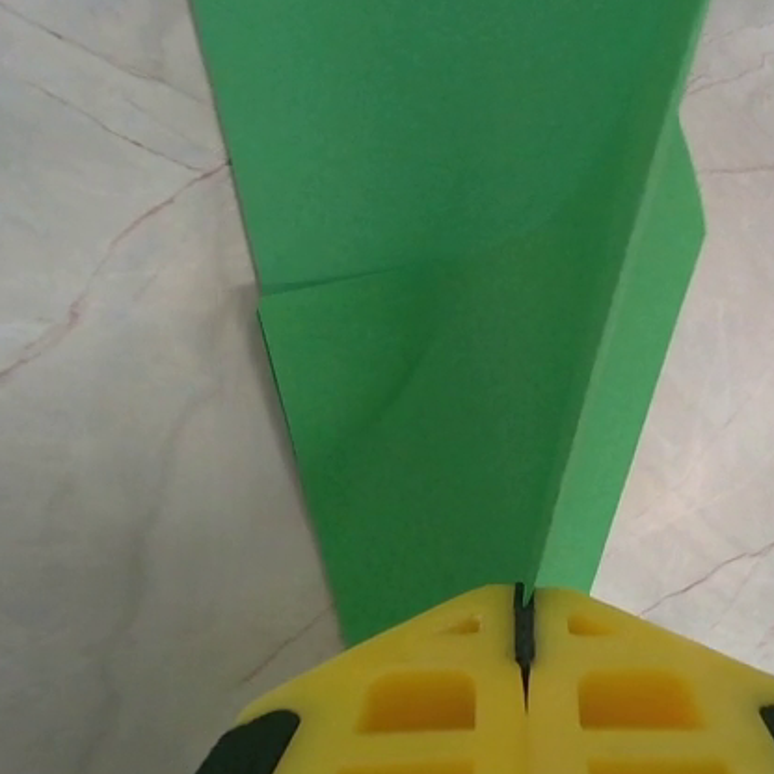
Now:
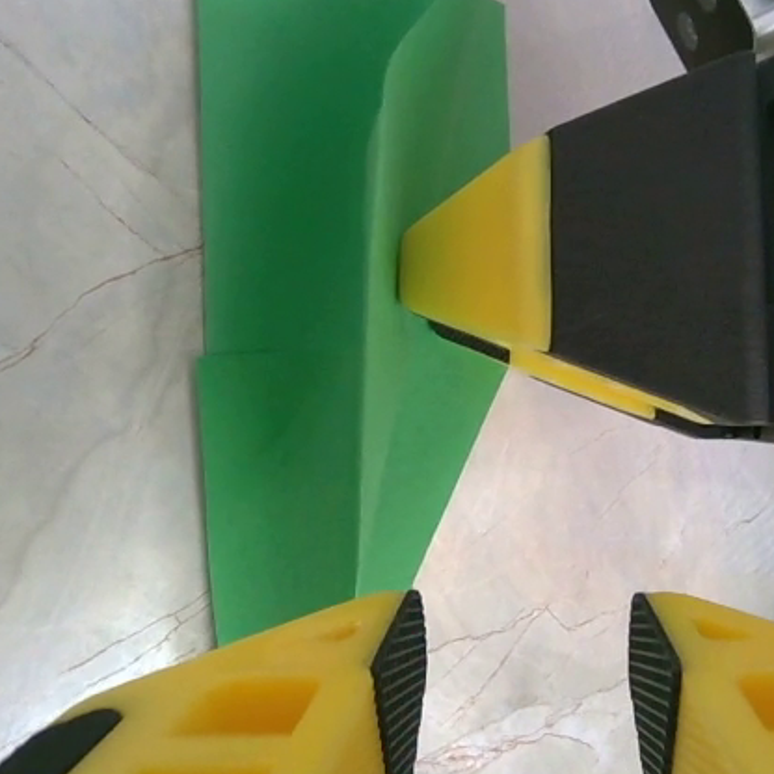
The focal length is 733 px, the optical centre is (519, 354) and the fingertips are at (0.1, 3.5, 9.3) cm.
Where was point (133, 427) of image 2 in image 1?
[227, 384]
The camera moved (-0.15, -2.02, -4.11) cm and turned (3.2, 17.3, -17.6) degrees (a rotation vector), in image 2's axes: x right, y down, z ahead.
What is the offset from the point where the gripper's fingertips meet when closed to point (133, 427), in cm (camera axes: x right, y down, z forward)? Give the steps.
Match in image 1: (227, 384)
Lens distortion: small
Corrected for the turn = (227, 384) rotated by (-3.2, -17.3, 17.6) degrees = (-72, 289)
Disparity in x = -72 - 133 = -205 px
Pixels from centre = -72 - 519 = -591 px
Depth = (focal length * move right - pixels from centre * move ahead) / disparity = (733 * (-0.15) - (-591) * (-4.11)) / (-205) = (-109.95 - 2429.01) / (-205) = -2538.96 / (-205) = 12.4 cm
Right of the camera = (x - centre x) * depth / focal length = (133 - 519) * 12.4 / 733 = -6.5 cm
Down from the camera = (y - centre y) * depth / focal length = (427 - 354) * 12.4 / 733 = 1.2 cm
Offset = (right, down, depth) - fingertips = (-6.5, 1.2, 12.4) - (0.1, 3.5, 9.3) = (-6.6, -2.3, 3.1) cm
Between the fingers? no
